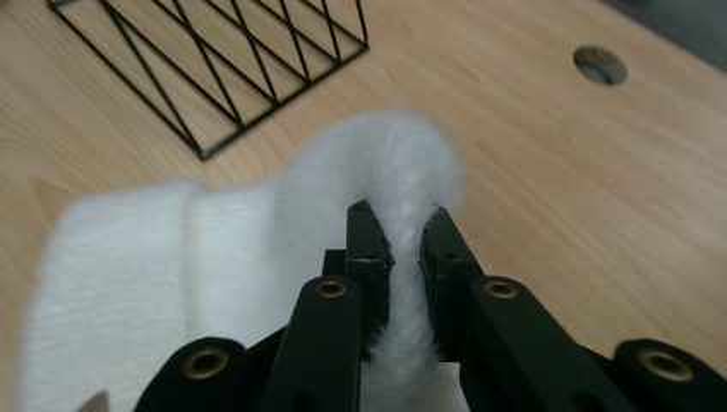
Please compute the straight-line distance between the point at x=720, y=203 and the point at x=31, y=191. Use centimetres. Reply in plain English. -> The distance is about 45.8 centimeters.
Estimate, in the real 3D scene, the distance from the point at x=192, y=115 to the point at x=705, y=236. Use centimetres. Reply in plain English. -> Roughly 36.3 centimeters in a straight line.
Of the point at x=239, y=315 and the point at x=720, y=203, which lies nearer to the camera? Reply in plain English. -> Should be the point at x=239, y=315.
Estimate the camera's range to the point at x=31, y=191. Use centimetres. Reply in plain English. -> Around 21.7 centimeters.
